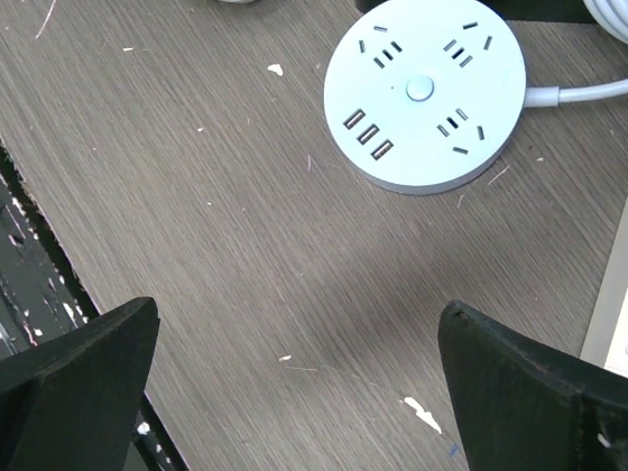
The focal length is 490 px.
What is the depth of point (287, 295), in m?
0.307
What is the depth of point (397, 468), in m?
0.293
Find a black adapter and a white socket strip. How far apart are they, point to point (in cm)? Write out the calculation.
Black adapter: at (545, 3), depth ≈ 26.2 cm
White socket strip: at (426, 82), depth ≈ 26.0 cm
Gap in the image plane ≈ 7.9 cm
Depth gap = 26.2 − 26.0 = 0.2 cm
Distance = √(gap in the image plane² + depth gap²) = √(7.9² + 0.2²) = 7.9 cm
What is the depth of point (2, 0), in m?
0.348
